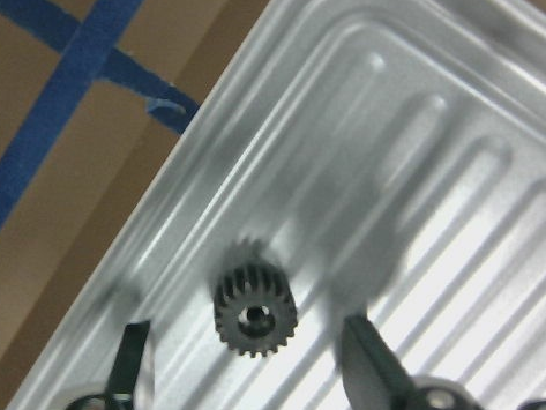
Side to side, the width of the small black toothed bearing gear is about 2.2 cm.
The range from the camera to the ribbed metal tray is 14.1 cm.
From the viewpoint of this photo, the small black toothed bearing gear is 14.1 cm away.
